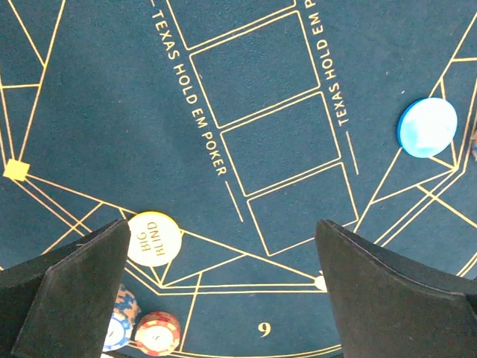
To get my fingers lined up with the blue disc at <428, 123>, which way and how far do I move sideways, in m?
Around 0.169 m right.
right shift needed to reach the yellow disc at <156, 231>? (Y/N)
N.
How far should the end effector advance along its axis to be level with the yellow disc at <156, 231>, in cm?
6.1 cm along the approach axis.
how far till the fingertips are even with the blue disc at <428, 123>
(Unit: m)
0.128 m from the fingertips.
